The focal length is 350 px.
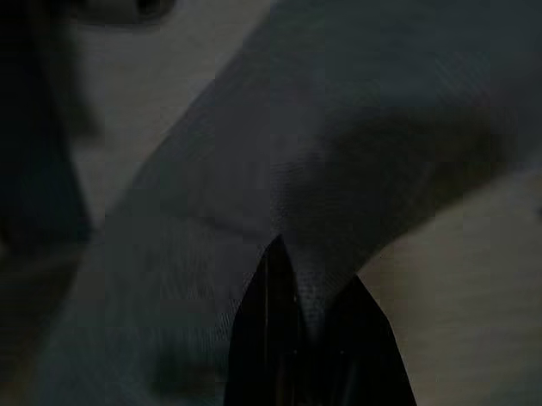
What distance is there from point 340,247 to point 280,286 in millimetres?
17

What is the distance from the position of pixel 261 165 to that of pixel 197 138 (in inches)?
1.68

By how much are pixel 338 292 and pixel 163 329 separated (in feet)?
0.195

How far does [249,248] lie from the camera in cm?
10.6

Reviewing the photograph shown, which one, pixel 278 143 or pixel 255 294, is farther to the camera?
pixel 278 143

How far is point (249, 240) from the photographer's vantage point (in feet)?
0.354

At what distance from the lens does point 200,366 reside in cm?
9.5

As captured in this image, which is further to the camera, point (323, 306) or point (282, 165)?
point (282, 165)

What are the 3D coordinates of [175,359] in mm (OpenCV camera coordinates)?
(-27, 44, 98)

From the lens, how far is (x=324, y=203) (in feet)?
0.296

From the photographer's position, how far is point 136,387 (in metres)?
0.104

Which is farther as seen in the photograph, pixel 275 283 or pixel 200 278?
pixel 200 278

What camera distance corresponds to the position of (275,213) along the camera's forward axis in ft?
0.324

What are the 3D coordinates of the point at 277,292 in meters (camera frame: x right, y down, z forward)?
(0.001, 0.019, 0.074)

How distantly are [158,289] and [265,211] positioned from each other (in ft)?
0.144

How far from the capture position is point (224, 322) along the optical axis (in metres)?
0.098

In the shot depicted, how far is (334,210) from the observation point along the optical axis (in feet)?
0.288
